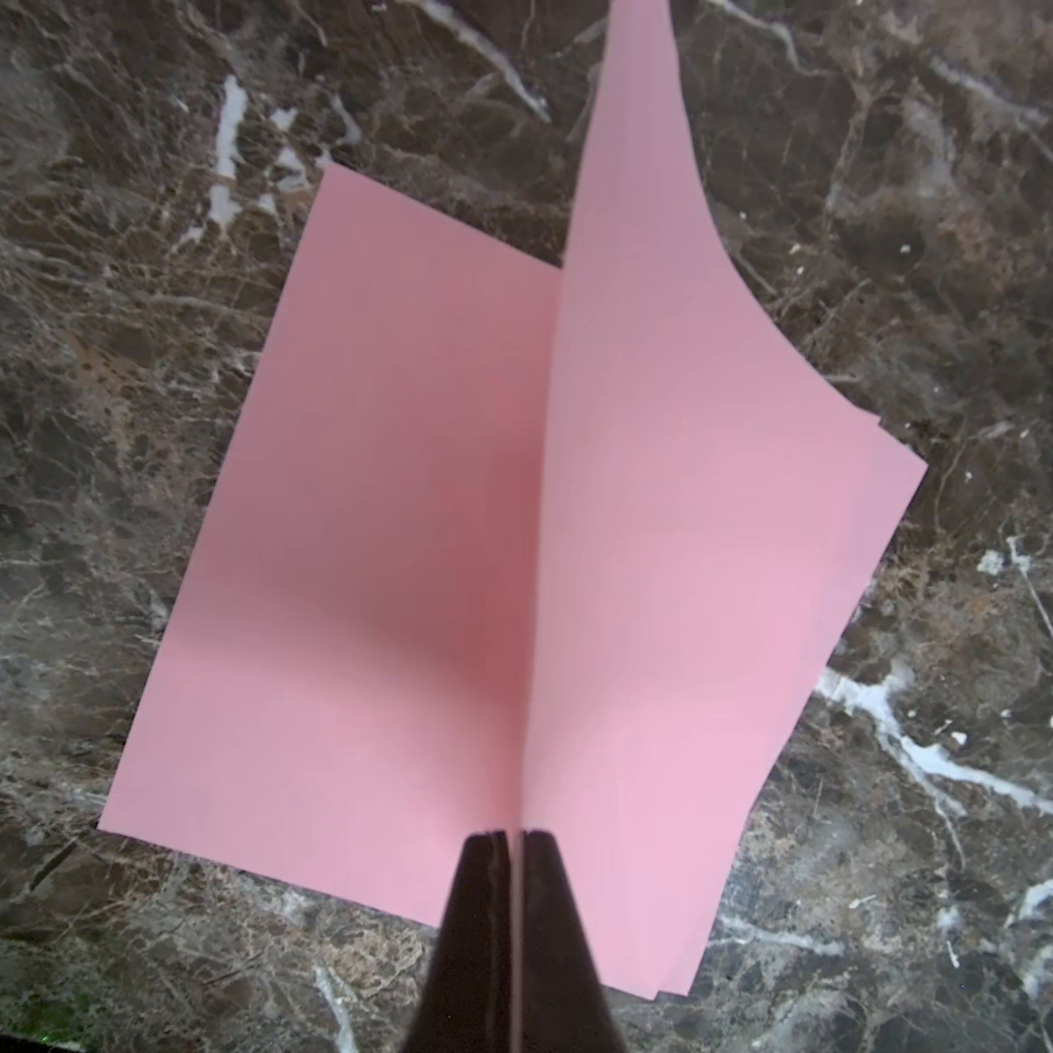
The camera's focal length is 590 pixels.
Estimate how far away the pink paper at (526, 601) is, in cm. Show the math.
Real size ≈ 24.4 cm
Opposite edges: (416, 919), (689, 134)
Size in pixels = √((689 - 416)² + (919 - 134)²) = 831 px
Depth = focal length × real size / size in pixels = 590 × 24.4 / 831 = 17.3 cm
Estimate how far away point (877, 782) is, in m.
0.201
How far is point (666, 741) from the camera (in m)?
0.191
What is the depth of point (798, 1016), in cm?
20.0
